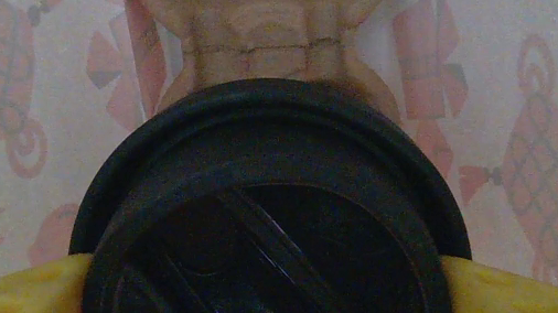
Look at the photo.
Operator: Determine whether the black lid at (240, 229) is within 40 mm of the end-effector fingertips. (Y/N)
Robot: Y.
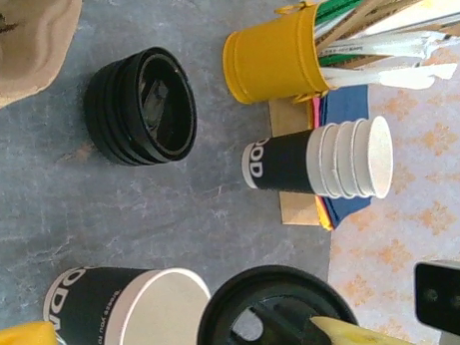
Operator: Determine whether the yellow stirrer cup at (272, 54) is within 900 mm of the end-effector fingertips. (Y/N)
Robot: Y.
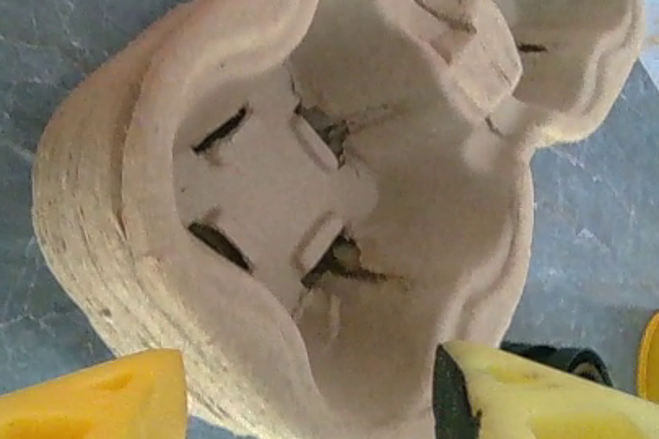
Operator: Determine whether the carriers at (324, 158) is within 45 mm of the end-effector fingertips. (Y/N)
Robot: N.
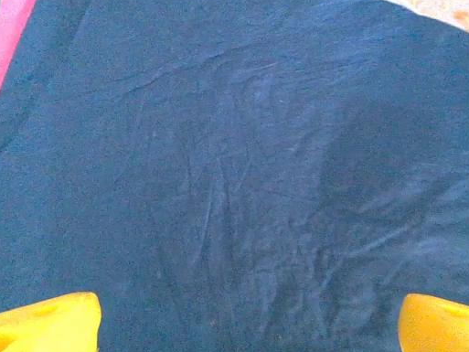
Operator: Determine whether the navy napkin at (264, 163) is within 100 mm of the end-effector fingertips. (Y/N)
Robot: Y.
